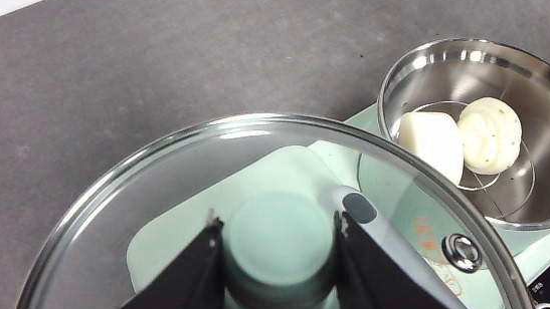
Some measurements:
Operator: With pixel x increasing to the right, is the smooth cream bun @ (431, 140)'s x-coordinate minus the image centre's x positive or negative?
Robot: positive
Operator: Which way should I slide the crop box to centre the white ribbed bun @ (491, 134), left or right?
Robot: right
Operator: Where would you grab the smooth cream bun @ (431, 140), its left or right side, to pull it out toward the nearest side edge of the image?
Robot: right
